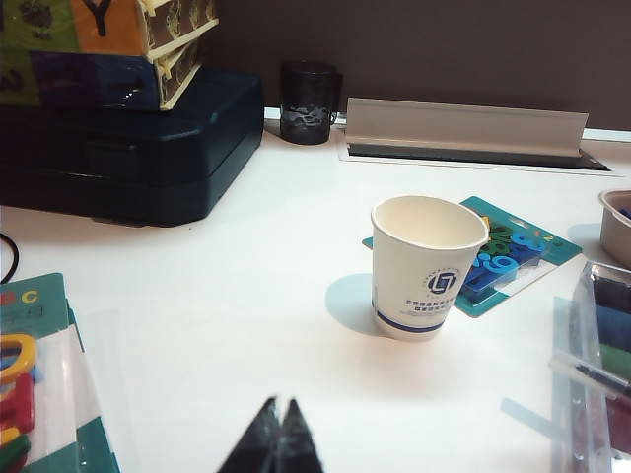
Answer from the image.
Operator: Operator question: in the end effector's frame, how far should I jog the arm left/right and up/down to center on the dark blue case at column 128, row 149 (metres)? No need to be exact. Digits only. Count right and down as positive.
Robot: [-0.16, 0.04]
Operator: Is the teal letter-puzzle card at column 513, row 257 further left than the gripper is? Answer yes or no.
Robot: no
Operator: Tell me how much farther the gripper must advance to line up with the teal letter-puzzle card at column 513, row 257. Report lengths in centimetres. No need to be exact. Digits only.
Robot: 28
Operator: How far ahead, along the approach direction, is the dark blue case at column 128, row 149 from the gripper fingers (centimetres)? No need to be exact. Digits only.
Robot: 30
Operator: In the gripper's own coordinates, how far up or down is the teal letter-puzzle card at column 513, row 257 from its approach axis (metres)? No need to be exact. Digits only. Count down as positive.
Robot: 0.13
